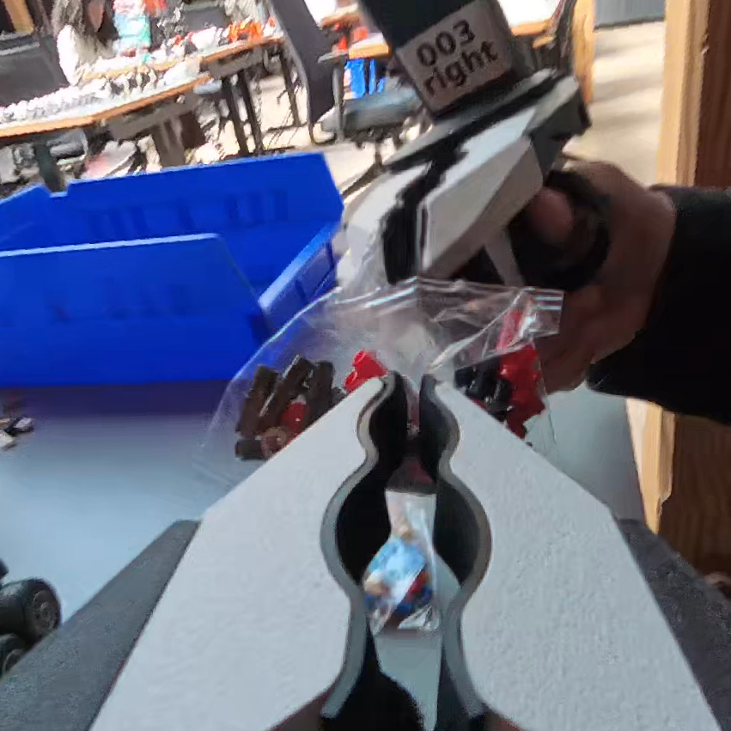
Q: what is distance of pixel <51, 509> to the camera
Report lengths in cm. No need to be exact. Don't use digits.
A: thirty-nine centimetres
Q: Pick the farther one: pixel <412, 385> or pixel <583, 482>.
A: pixel <583, 482>
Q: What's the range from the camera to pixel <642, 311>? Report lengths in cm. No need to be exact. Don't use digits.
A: thirty-one centimetres
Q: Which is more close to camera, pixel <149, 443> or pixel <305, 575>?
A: pixel <305, 575>
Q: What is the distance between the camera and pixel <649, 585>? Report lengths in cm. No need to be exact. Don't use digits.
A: eight centimetres
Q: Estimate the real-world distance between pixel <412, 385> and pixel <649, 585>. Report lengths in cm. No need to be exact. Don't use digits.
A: seven centimetres
